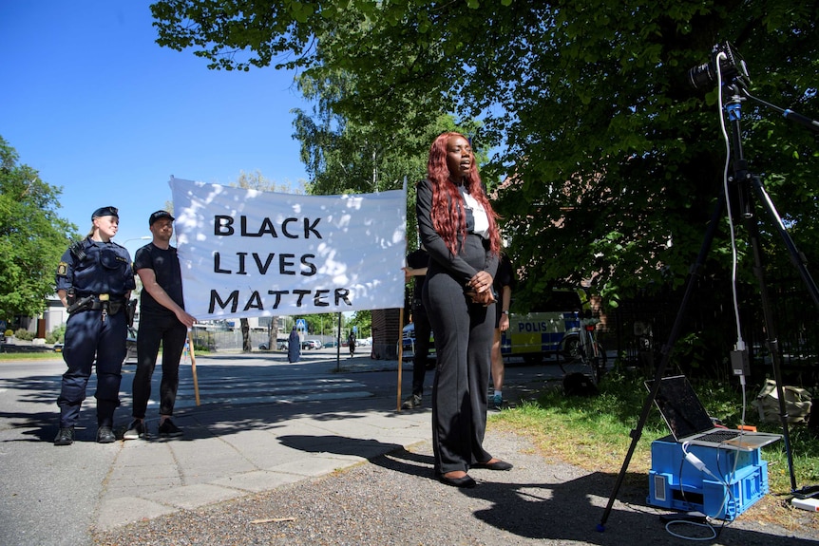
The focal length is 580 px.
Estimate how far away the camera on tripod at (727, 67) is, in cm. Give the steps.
Edge pixels: (688, 73), (748, 73)
Actual size ~ 31.1 cm
Size in pixels = 748 - 688 = 60 px
Depth = focal length * actual size / size in pixels = 580 * 31.1 / 60 = 300.6 cm
